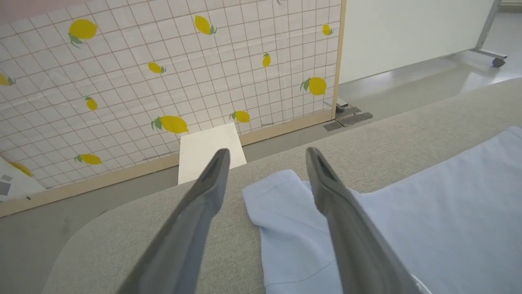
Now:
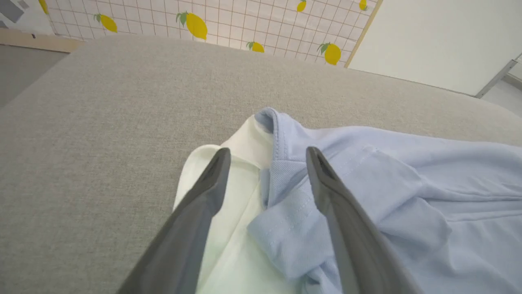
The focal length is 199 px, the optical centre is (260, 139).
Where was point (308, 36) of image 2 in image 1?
[285, 82]
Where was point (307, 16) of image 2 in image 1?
[276, 66]
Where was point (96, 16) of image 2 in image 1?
[76, 158]
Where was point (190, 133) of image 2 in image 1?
out of view
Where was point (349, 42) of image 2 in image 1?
[329, 68]
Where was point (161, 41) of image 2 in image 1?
[135, 226]
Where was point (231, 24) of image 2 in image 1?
[206, 107]
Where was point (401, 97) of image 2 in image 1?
[445, 163]
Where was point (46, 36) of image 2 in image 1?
[40, 193]
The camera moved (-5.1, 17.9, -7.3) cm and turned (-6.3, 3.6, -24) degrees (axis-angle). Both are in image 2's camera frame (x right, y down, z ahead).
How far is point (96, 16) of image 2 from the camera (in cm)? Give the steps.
Match in image 1: (76, 158)
Lens distortion: too large to triangulate
Depth ≈ 74.0 cm
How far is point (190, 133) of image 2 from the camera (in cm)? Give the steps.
Match in image 1: out of view, so can't triangulate
Depth ≈ 20.6 cm
